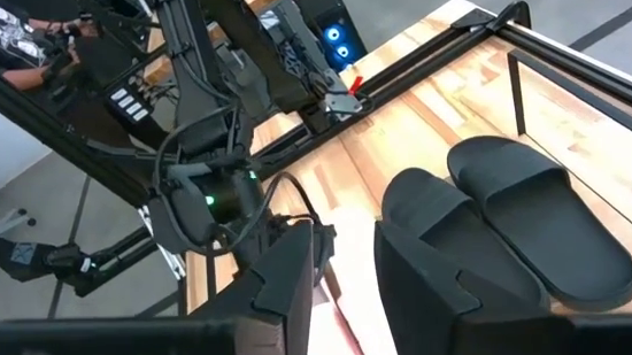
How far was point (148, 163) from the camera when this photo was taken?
0.660 metres

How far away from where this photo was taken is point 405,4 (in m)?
2.591

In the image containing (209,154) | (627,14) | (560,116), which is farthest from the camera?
(627,14)

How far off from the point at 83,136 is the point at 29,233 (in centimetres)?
328.5

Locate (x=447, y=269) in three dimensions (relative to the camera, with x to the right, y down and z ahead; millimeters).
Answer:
(26, 18, 75)

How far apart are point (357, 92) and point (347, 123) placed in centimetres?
7.0

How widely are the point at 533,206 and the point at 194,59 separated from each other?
385 millimetres

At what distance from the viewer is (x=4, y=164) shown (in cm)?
354.1

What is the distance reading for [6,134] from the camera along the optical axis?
340.4 cm

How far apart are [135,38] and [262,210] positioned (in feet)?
5.675

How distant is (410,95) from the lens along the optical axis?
70.3 cm

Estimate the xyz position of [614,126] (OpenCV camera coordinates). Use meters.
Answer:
(0.389, -0.066, 0.481)

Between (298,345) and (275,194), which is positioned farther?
(275,194)

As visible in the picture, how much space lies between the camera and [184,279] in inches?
27.29

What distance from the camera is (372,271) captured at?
47.5 cm

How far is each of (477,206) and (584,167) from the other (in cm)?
18.5

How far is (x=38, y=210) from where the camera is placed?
3320 mm

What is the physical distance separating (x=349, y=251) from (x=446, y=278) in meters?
0.467

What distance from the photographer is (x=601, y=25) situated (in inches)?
65.91

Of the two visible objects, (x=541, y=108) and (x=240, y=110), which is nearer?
(x=240, y=110)

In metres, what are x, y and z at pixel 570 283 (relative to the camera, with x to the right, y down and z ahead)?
(0.226, 0.094, 0.331)

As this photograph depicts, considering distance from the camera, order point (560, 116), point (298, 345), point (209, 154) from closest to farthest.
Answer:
point (298, 345) → point (209, 154) → point (560, 116)

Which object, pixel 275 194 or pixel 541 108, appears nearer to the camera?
pixel 541 108
